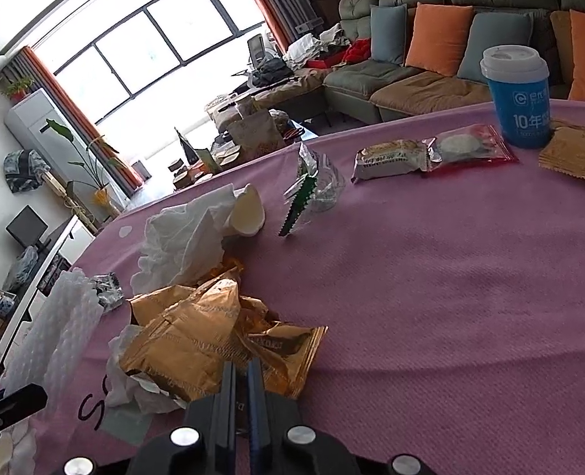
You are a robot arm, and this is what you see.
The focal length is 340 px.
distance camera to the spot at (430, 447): 0.10 meters
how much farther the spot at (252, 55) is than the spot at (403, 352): 2.84 meters
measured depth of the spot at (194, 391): 0.12 meters
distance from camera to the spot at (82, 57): 3.62 meters
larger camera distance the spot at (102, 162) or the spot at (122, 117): the spot at (122, 117)
